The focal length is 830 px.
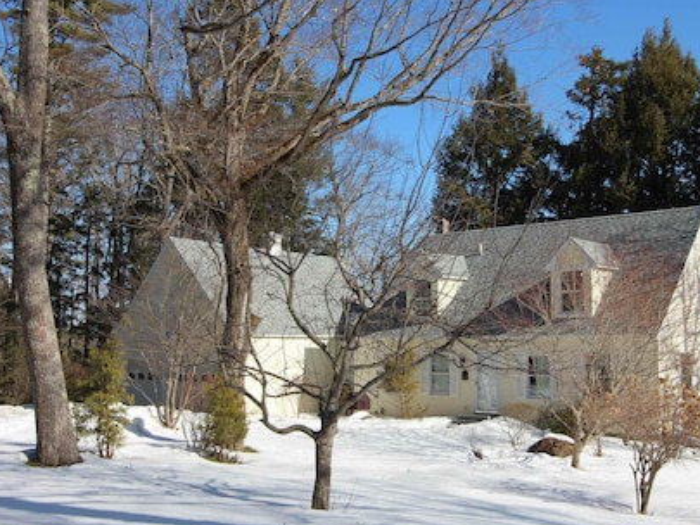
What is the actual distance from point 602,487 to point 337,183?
7129 millimetres

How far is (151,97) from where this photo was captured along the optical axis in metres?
13.9

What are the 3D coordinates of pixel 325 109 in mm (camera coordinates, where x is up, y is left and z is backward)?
(2477, 385, -13692)

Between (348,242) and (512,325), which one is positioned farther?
(512,325)

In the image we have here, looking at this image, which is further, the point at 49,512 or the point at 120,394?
the point at 120,394

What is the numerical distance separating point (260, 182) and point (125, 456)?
5.01 meters

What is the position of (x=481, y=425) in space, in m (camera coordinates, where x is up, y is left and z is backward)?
(-3.89, -3.13, -19.62)

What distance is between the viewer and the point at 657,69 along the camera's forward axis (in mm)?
33540

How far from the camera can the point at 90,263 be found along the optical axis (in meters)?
35.2

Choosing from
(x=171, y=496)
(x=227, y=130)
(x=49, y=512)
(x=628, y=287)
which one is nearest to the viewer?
(x=49, y=512)

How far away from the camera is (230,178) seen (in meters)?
13.8

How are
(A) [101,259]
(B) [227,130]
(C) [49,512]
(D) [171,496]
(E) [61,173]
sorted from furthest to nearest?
(A) [101,259] > (E) [61,173] > (B) [227,130] > (D) [171,496] > (C) [49,512]

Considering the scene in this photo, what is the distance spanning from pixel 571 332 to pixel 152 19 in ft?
33.6

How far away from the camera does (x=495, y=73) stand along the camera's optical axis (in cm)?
3706

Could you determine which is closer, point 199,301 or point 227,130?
point 227,130

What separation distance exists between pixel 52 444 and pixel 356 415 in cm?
1225

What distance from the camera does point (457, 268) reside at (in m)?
24.7

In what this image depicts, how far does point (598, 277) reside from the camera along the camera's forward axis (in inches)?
829

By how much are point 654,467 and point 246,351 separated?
575cm

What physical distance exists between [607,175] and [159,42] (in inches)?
969

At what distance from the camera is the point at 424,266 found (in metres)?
8.80

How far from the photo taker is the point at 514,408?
21.5 m

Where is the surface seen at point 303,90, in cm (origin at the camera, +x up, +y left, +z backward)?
(313, 84, -1541)
